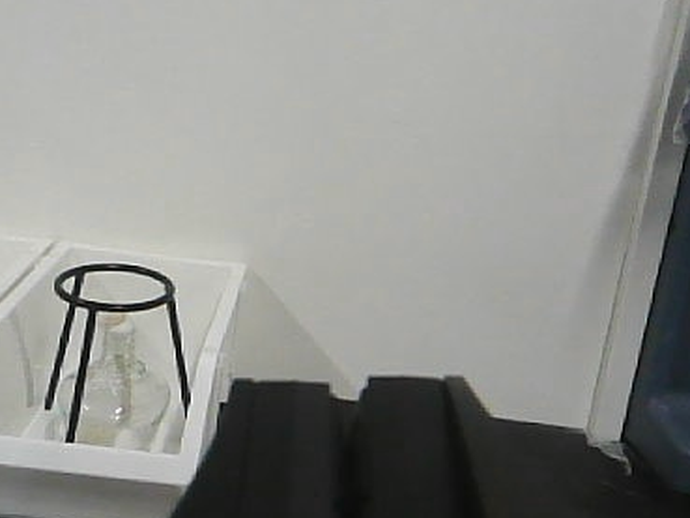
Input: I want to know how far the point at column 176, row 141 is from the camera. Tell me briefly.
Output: The point at column 176, row 141 sits 743 millimeters from the camera.
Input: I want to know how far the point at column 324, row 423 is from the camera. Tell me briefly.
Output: The point at column 324, row 423 sits 106 millimeters from the camera.
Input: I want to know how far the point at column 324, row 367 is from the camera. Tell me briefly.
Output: The point at column 324, row 367 sits 810 millimeters from the camera.
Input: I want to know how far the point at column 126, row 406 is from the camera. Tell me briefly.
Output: The point at column 126, row 406 sits 677 millimeters from the camera.
